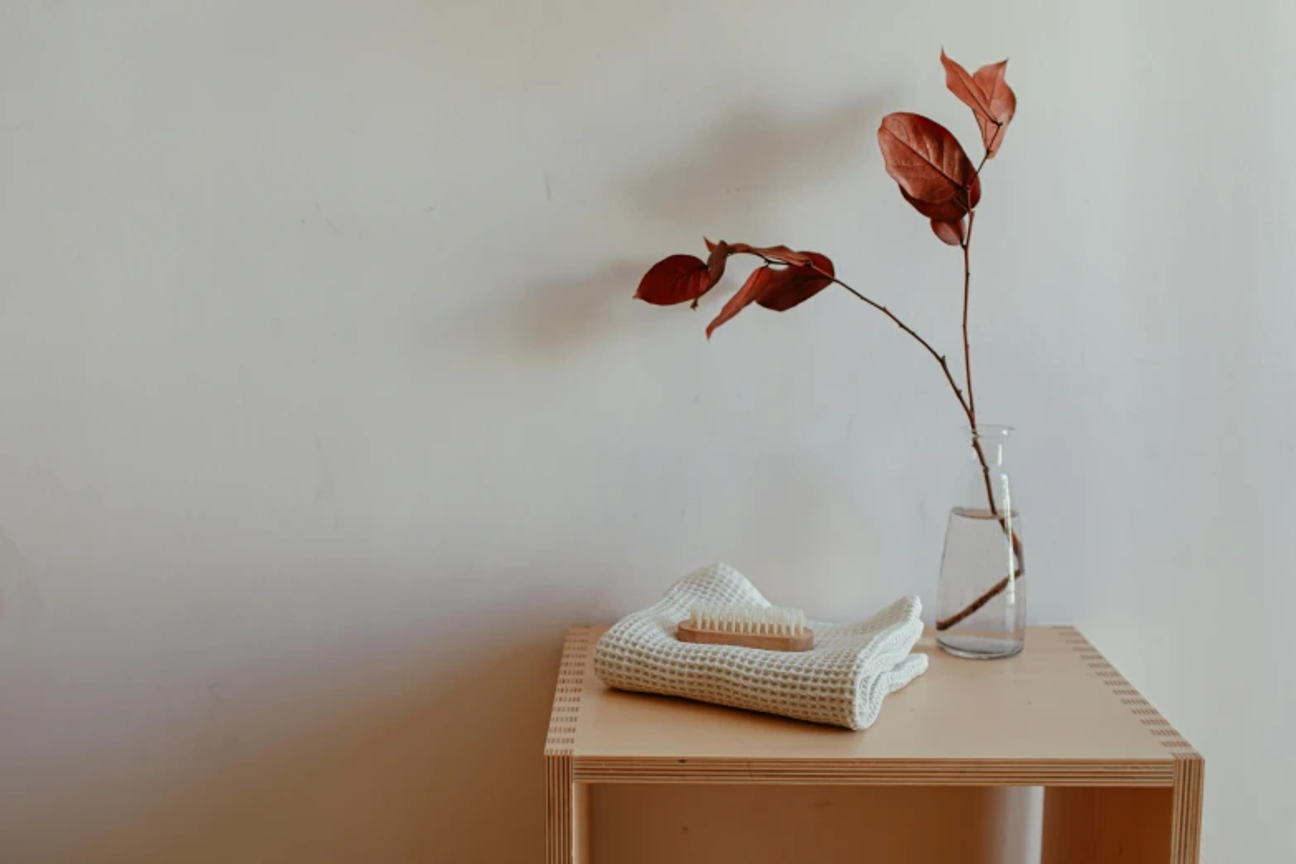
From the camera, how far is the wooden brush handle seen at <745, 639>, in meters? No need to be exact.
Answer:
about 1.28 m
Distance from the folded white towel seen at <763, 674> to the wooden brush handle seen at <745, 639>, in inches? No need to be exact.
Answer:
about 2 in
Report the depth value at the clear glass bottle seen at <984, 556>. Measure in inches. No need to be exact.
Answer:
about 52 in
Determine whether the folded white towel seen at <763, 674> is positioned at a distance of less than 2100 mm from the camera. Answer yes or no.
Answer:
yes
